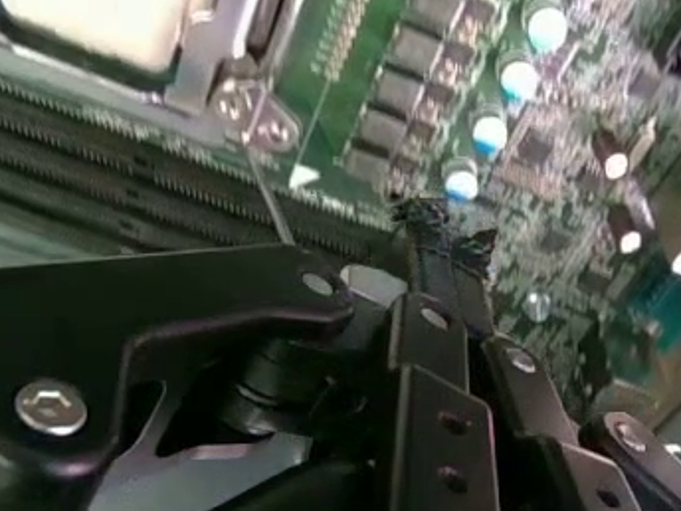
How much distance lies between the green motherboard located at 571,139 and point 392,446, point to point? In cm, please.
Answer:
12.5
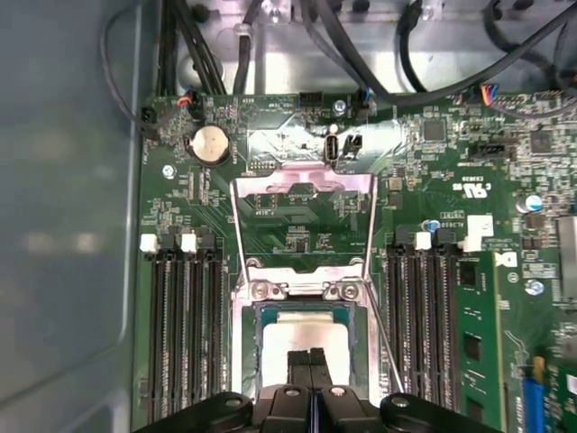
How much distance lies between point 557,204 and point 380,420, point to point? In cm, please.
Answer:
16.9
